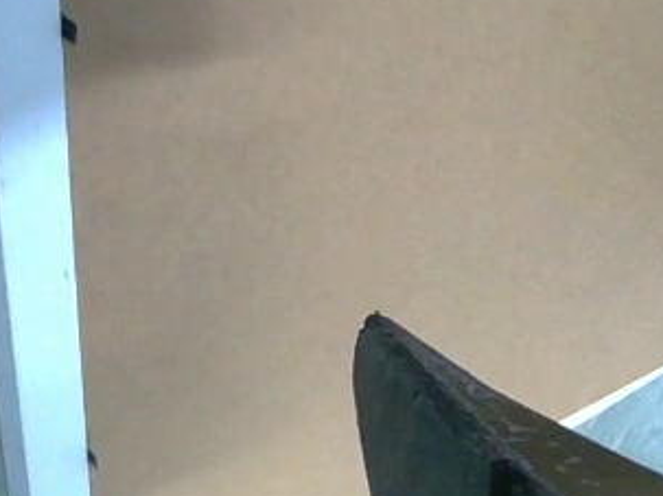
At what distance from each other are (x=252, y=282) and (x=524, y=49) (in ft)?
0.307

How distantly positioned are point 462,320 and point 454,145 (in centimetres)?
6.6

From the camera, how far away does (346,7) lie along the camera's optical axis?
0.671 feet

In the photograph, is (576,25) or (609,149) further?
(609,149)

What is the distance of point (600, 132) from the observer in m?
0.295

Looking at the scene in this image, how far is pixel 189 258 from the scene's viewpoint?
210 mm

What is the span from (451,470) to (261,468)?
0.566 ft

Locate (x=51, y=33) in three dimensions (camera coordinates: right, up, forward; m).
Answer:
(-0.049, 0.037, 0.158)

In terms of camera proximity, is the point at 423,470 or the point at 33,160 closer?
the point at 423,470

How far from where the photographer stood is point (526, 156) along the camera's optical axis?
27.7 centimetres

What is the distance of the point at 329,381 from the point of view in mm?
265

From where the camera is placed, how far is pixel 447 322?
0.292 metres

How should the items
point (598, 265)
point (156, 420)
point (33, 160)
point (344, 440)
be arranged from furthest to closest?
point (598, 265)
point (344, 440)
point (156, 420)
point (33, 160)

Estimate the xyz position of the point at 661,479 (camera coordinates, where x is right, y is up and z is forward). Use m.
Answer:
(0.029, -0.020, 0.090)

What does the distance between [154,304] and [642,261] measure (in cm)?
20.4

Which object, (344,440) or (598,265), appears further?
(598,265)

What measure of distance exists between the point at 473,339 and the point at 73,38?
0.600 ft

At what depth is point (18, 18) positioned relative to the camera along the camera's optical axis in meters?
0.152

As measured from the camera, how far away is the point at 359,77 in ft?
0.715

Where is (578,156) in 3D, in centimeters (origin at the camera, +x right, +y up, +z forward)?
(7.2, 2.7, 29.4)

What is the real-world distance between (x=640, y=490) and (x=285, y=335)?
16.3 centimetres

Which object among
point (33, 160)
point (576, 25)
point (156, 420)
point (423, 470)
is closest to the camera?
point (423, 470)

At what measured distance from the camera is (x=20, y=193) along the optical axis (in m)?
0.170
